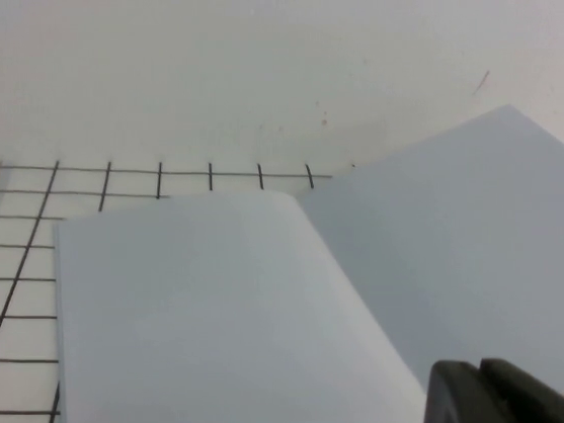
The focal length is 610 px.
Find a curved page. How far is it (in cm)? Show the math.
Pixel: (227, 359)
Edges: (61, 344), (385, 336)
Apparent span = √((385 - 61)² + (344 - 336)²) = 324 px
Real span ≈ 22.2 cm
Distance = focal length × real span / apparent span = 610 × 22.2 / 324 = 41.8 cm
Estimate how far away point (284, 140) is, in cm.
60.5
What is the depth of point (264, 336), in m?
0.424
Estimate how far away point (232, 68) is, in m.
0.553
